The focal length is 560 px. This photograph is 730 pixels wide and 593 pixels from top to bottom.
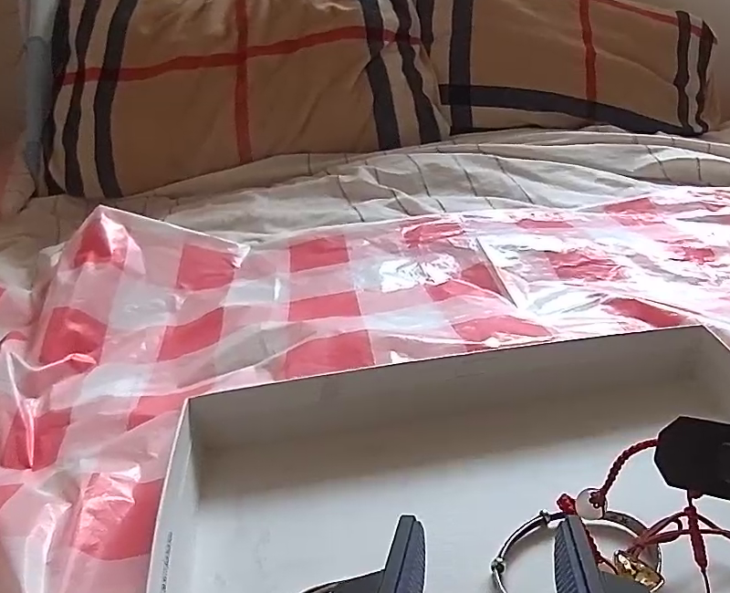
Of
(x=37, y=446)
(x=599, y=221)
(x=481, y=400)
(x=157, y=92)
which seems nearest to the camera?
(x=481, y=400)

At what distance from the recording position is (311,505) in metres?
0.245

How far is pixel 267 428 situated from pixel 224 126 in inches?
24.62

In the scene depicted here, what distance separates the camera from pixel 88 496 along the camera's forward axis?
0.255 metres

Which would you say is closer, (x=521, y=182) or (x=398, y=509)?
(x=398, y=509)

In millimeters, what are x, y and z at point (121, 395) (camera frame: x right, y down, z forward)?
(-179, 63, 377)

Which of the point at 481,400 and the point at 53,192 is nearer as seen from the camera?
the point at 481,400

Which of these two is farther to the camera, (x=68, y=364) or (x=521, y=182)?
(x=521, y=182)

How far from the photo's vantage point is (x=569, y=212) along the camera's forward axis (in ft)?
1.939

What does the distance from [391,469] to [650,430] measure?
13.6 cm

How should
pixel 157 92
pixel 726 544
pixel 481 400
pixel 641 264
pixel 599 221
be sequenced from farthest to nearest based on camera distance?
pixel 157 92 > pixel 599 221 > pixel 641 264 > pixel 481 400 > pixel 726 544

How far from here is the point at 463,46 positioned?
2.819 feet

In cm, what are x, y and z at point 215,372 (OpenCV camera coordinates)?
(-10.7, 5.0, 38.8)

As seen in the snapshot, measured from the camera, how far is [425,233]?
1.824 feet

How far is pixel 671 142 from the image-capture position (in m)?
0.720

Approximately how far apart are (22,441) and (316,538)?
253 millimetres

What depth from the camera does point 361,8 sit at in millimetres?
808

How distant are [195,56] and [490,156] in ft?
1.520

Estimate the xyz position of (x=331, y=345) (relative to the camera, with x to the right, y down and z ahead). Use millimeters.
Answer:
(-22, 31, 370)

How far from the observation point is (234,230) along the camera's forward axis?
0.658 metres

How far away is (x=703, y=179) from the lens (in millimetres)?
662

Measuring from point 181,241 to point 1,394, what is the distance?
246mm

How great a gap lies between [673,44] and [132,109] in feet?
3.080
